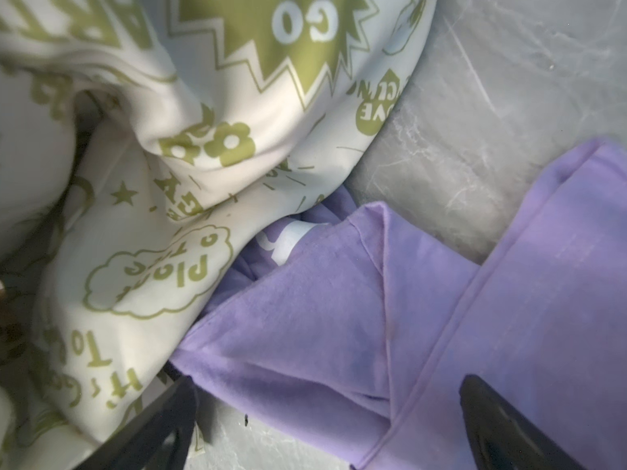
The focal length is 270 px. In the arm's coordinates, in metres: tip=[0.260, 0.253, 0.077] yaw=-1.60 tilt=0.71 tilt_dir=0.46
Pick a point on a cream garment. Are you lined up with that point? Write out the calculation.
Cream garment: pixel (241, 96)
Spot straight below the gripper: (344, 369)
Gap right in the picture ~ -0.018 m
Gap up in the picture ~ 0.091 m
Picture right, in the arm's axes = (cos(yaw), sin(yaw)) = (cos(-1.60), sin(-1.60)) = (-0.029, -1.000)
Picture up, in the arm's axes = (-sin(yaw), cos(yaw)) = (1.000, -0.029)
Move = gap right * picture right + gap up * picture up = -0.018 * (-0.029, -1.000) + 0.091 * (1.000, -0.029) = (0.092, 0.015) m
Target = tip + move = (0.260, 0.253) + (0.092, 0.015) = (0.352, 0.268) m
Distance to move = sqrt(0.092**2 + 0.015**2) = 0.093 m
Lined up (within 0.02 m)? 0.093 >= 0.02, so no
